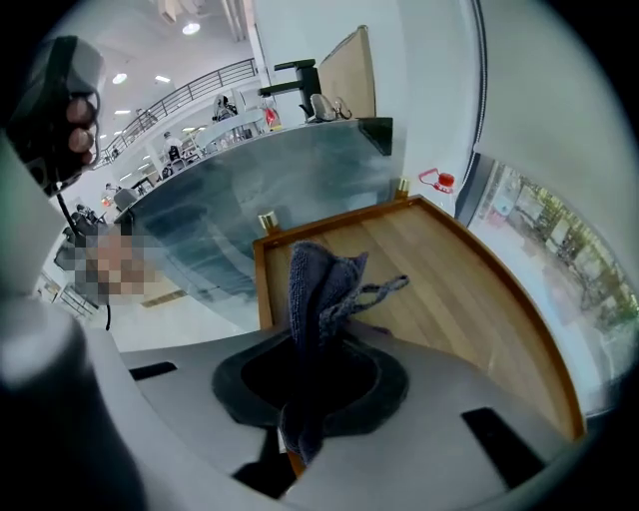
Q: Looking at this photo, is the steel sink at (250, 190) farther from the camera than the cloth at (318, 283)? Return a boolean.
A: true
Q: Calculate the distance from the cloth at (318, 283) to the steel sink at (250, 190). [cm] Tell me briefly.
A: The cloth at (318, 283) and the steel sink at (250, 190) sit about 18.2 cm from each other.
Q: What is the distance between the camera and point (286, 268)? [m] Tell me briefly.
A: Seen from the camera, point (286, 268) lies at a depth of 0.182 m.
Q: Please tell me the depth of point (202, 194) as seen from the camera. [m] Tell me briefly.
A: Relative to the camera, point (202, 194) sits at a depth of 0.182 m.
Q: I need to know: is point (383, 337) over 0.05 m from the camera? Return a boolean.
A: true
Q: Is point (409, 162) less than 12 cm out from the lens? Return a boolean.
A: false
